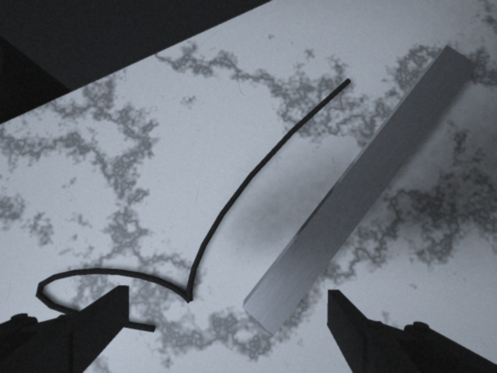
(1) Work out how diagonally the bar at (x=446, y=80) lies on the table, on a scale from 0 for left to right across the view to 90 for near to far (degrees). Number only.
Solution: 51
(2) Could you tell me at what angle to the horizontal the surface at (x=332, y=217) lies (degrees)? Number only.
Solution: 0
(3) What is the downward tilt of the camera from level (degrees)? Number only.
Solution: 80
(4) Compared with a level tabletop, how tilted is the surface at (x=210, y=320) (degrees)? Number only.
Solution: 0
